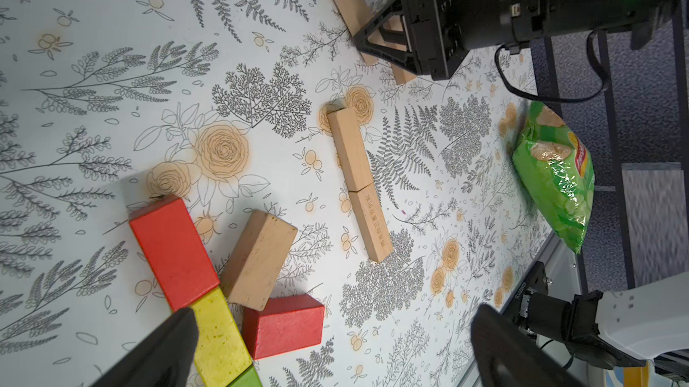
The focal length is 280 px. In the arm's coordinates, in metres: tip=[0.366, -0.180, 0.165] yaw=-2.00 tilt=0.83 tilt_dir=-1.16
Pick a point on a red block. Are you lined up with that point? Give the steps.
Red block: pixel (162, 224)
Going straight down, the gripper lands at: (215, 250)
Error right in the picture ≈ -0.039 m
Error up in the picture ≈ 0.022 m
Picture right, in the arm's axes = (cos(yaw), sin(yaw)) = (cos(-2.00), sin(-2.00)) = (-0.416, -0.909)
Picture up, in the arm's axes = (-sin(yaw), cos(yaw)) = (0.909, -0.416)
Move = error right × picture right + error up × picture up = -0.039 × (-0.416, -0.909) + 0.022 × (0.909, -0.416) = (0.036, 0.026) m
Goal = tip + move = (0.366, -0.180) + (0.036, 0.026) = (0.402, -0.154) m
Length of the move = √(0.036² + 0.026²) = 0.044 m
Lined up (within 0.02 m)? 0.044 ≥ 0.02, so no
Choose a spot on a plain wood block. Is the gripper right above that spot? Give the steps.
Plain wood block: pixel (257, 259)
Going straight down, the gripper lands at: (215, 250)
Error right in the picture ≈ 0.020 m
Error up in the picture ≈ -0.004 m
Picture right, in the arm's axes = (cos(yaw), sin(yaw)) = (cos(-2.00), sin(-2.00)) = (-0.416, -0.909)
Picture up, in the arm's axes = (-sin(yaw), cos(yaw)) = (0.909, -0.416)
Move = error right × picture right + error up × picture up = 0.020 × (-0.416, -0.909) + (-0.004) × (0.909, -0.416) = (-0.012, -0.017) m
Goal = tip + move = (0.366, -0.180) + (-0.012, -0.017) = (0.354, -0.197) m
Length of the move = √((-0.012)² + (-0.017)²) = 0.021 m
Lined up (within 0.02 m)? 0.021 ≥ 0.02, so no
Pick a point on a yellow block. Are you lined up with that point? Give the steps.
Yellow block: pixel (223, 359)
Going straight down, the gripper lands at: (215, 250)
Error right in the picture ≈ 0.001 m
Error up in the picture ≈ -0.060 m
Picture right, in the arm's axes = (cos(yaw), sin(yaw)) = (cos(-2.00), sin(-2.00)) = (-0.416, -0.909)
Picture up, in the arm's axes = (-sin(yaw), cos(yaw)) = (0.909, -0.416)
Move = error right × picture right + error up × picture up = 0.001 × (-0.416, -0.909) + (-0.060) × (0.909, -0.416) = (-0.055, 0.024) m
Goal = tip + move = (0.366, -0.180) + (-0.055, 0.024) = (0.311, -0.156) m
Length of the move = √((-0.055)² + 0.024²) = 0.060 m
Lined up (within 0.02 m)? 0.060 ≥ 0.02, so no
